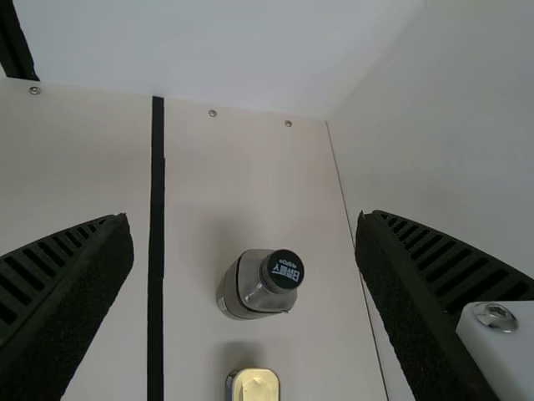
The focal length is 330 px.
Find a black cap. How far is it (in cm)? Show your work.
Pixel: (282, 267)
Edges: (260, 271), (304, 271)
Span in the image = 304 - 260 = 44 px
Actual span: about 4.2 cm
Depth = focal length * actual span / span in the image = 330 * 4.2 / 44 = 31.5 cm
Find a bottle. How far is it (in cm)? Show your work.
Pixel: (259, 286)
Edges: (260, 249), (260, 317)
Span in the image = 317 - 249 = 68 px
Actual span: about 6.9 cm
Depth = focal length * actual span / span in the image = 330 * 6.9 / 68 = 33.5 cm
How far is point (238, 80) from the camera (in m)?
0.525
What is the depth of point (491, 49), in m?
0.351
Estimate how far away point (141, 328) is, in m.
0.389
